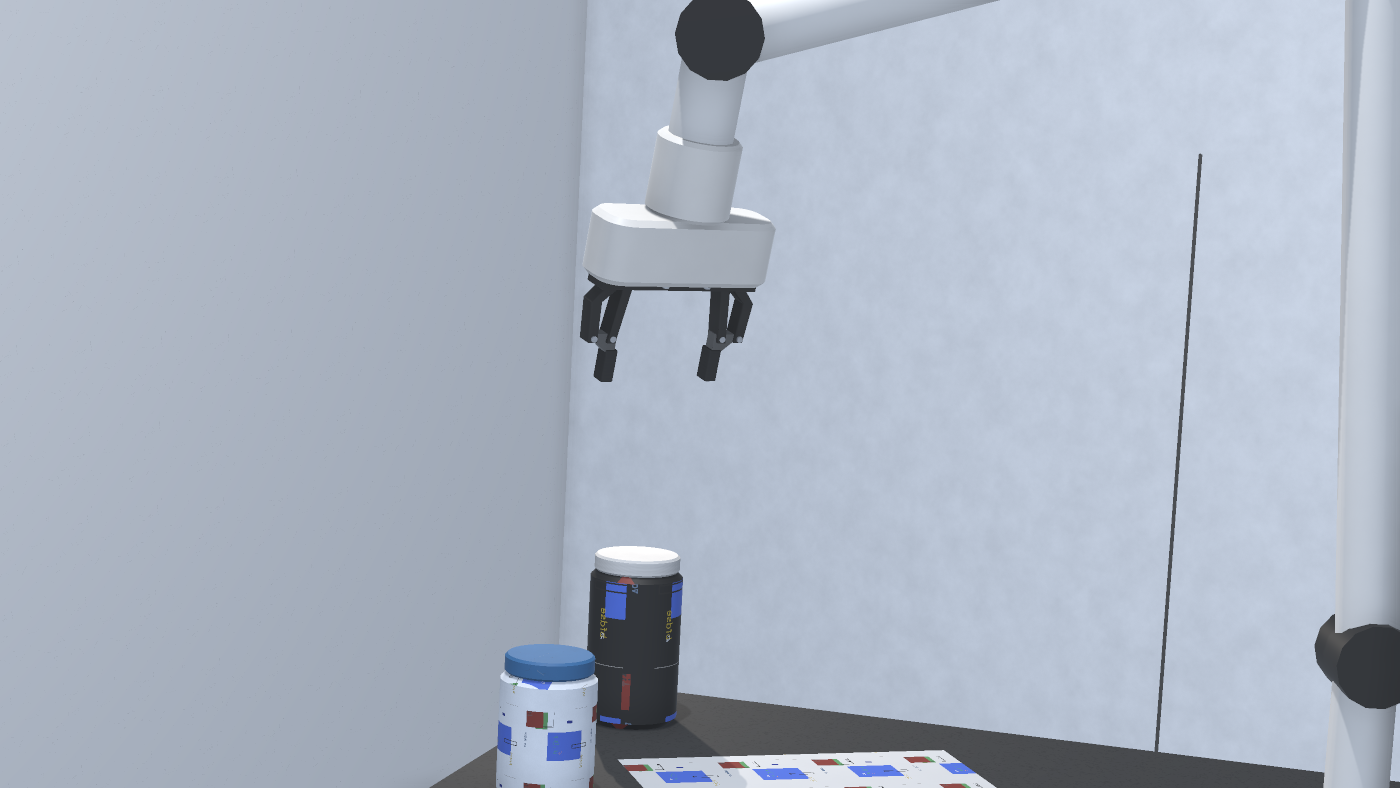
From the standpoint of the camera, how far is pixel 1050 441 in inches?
182.41

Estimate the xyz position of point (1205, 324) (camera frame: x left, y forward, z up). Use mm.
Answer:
(-906, 4411, 125)

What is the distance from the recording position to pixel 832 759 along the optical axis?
2121 mm

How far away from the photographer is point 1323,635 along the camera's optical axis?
1802mm

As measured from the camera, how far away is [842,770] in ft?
6.847

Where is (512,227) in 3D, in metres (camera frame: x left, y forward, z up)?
(0.398, 5.220, 0.353)

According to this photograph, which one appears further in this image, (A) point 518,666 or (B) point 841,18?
(A) point 518,666

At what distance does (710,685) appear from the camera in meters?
5.208

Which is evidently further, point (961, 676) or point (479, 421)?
point (479, 421)

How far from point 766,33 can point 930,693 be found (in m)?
3.309

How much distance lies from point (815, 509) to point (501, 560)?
2.438 ft

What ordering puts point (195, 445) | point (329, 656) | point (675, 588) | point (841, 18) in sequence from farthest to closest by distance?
point (329, 656) → point (195, 445) → point (675, 588) → point (841, 18)

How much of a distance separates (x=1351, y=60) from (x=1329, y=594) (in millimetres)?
2705

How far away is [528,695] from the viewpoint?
6.322ft

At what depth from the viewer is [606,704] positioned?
85.98 inches

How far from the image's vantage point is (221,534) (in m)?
4.707

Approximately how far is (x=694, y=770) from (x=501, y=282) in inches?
126.97

